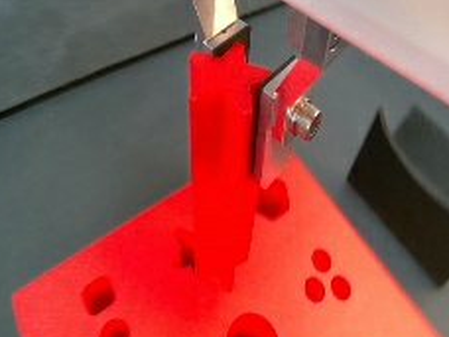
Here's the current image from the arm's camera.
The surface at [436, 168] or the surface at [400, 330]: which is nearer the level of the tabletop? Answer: The surface at [436, 168] is lower.
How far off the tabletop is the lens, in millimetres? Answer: It's 244 millimeters up.
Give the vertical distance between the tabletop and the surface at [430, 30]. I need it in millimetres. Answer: It's 214 millimeters up.
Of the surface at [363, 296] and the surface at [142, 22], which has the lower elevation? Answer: It's the surface at [142, 22].
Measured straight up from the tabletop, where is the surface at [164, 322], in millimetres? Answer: It's 49 millimeters up.
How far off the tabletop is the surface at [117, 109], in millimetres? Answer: It's 0 millimeters up.
